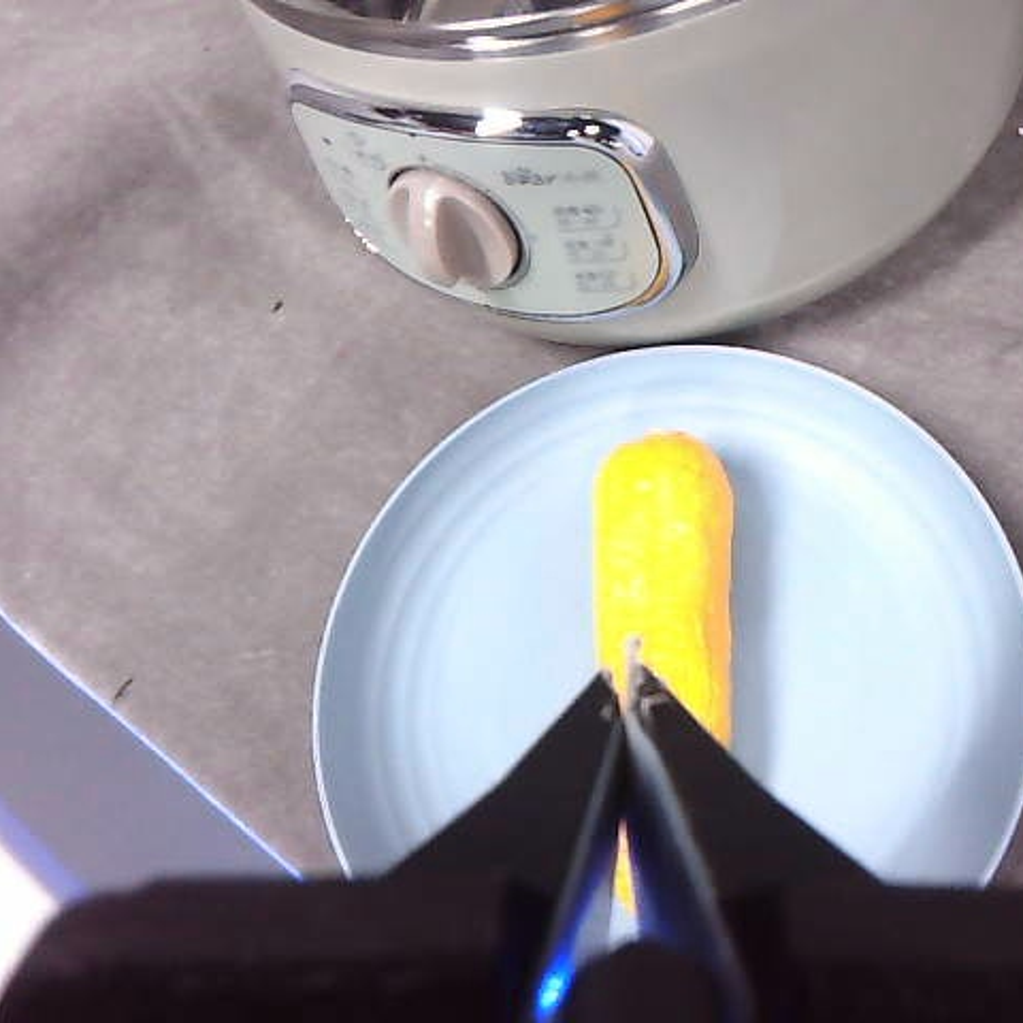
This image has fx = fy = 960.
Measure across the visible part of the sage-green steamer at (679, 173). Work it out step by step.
Physical span: about 20.1 cm
Opposite edges: (320, 173), (968, 173)
Span in pixels = 968 - 320 = 648 px
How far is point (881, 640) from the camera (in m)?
0.27
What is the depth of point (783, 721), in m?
0.27
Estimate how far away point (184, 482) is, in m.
0.36
